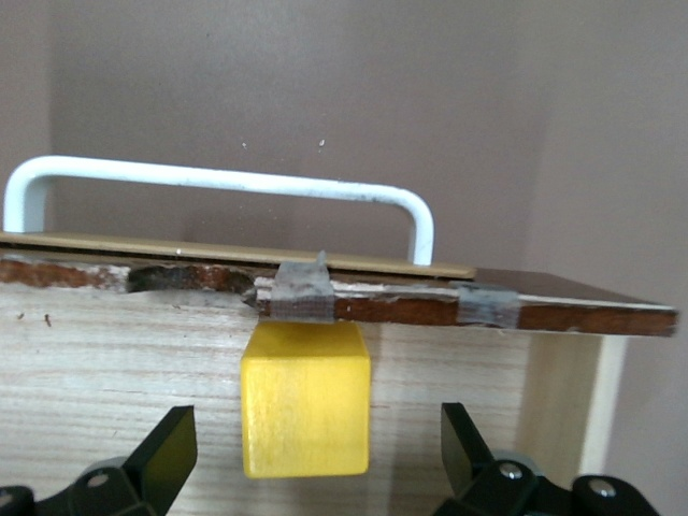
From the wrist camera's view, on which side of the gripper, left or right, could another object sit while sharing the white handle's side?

Left.

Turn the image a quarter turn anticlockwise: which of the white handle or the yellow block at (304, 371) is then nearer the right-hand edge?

The yellow block.

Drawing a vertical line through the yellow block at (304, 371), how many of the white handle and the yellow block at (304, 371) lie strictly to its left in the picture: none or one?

One.

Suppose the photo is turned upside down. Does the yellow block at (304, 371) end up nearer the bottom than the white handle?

No.

